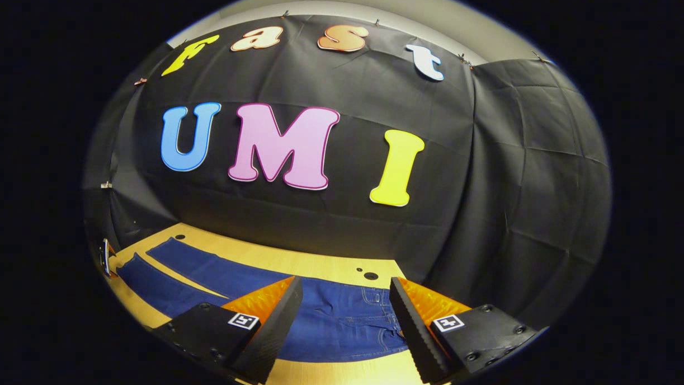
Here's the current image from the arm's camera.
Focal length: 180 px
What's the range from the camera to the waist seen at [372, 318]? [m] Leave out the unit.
0.336
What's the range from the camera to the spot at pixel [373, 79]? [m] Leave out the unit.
0.496
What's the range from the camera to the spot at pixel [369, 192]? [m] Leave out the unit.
0.585
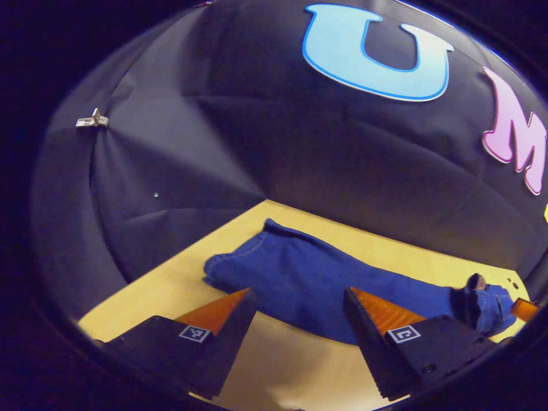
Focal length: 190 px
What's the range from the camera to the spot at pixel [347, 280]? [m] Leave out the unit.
0.217
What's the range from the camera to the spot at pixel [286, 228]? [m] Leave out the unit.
0.321
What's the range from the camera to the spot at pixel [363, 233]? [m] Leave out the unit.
0.374
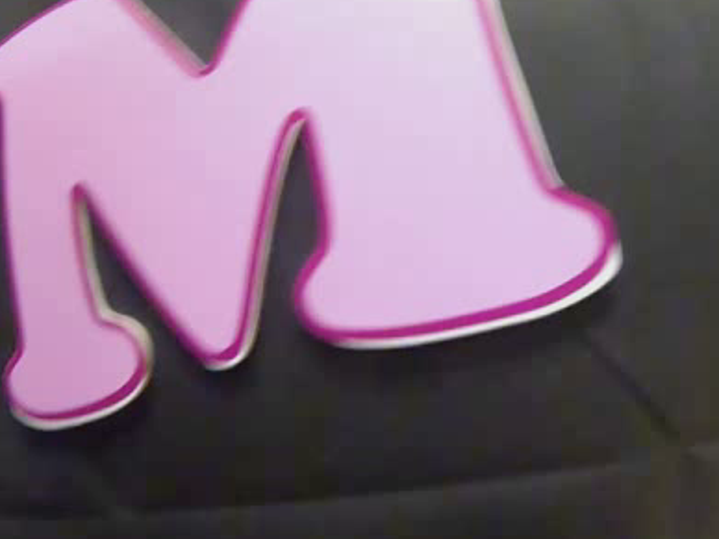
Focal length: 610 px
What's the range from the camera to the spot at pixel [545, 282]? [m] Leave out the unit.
0.301
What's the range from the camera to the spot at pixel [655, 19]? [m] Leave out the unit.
0.279
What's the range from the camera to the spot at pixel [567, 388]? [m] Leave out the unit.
0.310
